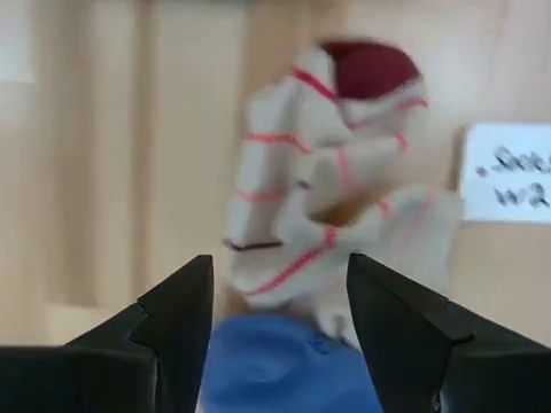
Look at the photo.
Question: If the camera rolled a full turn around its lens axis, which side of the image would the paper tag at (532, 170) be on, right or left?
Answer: Right

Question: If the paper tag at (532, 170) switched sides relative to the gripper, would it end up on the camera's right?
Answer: No

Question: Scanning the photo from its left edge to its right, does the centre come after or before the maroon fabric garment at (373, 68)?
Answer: Before

